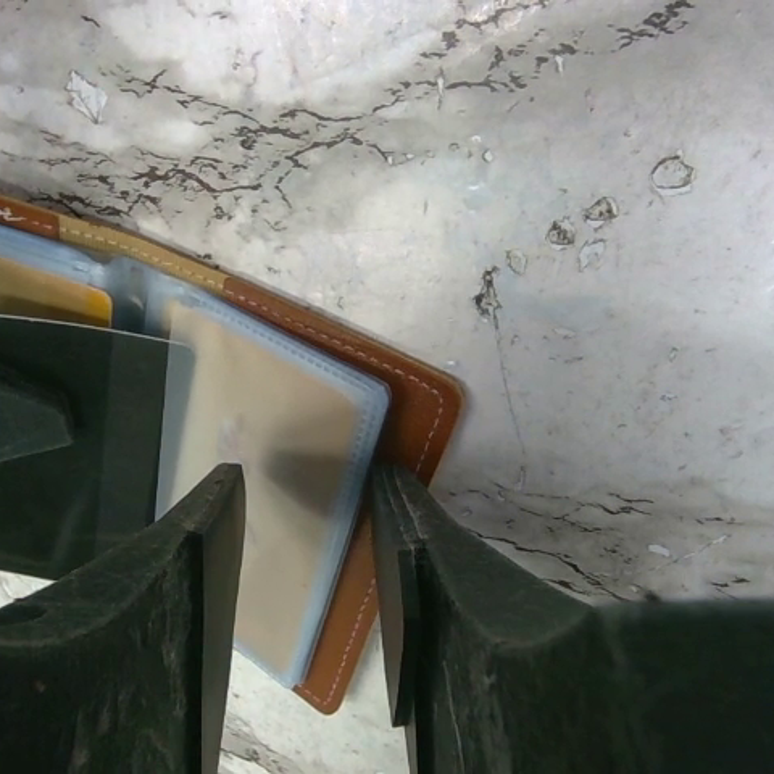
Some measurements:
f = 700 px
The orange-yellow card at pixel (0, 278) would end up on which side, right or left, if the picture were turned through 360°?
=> left
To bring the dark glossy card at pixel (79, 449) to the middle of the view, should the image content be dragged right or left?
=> right
